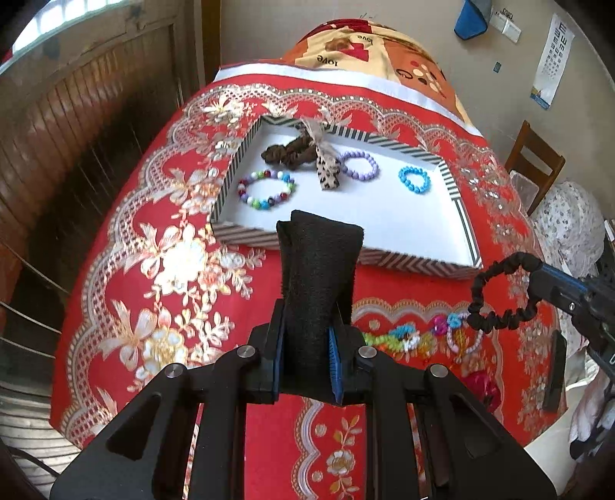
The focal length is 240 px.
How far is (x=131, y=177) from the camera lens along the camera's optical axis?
28.7cm

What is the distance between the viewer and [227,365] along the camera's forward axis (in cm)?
7.3

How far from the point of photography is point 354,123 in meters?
0.411

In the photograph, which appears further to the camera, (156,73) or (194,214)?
(156,73)

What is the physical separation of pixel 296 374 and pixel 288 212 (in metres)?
0.213

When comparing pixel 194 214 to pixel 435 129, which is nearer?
pixel 194 214

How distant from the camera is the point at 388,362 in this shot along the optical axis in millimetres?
74

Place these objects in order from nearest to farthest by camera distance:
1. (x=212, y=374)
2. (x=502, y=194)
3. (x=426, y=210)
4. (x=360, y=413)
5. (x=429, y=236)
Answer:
(x=212, y=374) < (x=360, y=413) < (x=429, y=236) < (x=426, y=210) < (x=502, y=194)

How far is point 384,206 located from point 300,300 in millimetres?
252

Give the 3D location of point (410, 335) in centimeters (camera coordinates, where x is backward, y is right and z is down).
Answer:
(-22.2, 11.2, 8.8)

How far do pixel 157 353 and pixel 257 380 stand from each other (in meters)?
0.181

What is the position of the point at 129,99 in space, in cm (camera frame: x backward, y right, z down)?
(-33.5, -38.9, -34.1)

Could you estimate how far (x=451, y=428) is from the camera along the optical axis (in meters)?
0.042

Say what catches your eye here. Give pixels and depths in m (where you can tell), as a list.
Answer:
- black scrunchie (500, 296): 0.268 m
- red floral tablecloth (173, 269): 0.229 m
- wooden chair (534, 162)

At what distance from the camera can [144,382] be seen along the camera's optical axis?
0.547ft

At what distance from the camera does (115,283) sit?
0.209 meters

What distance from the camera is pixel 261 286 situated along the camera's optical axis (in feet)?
0.772

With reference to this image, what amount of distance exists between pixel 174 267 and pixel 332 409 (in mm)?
216
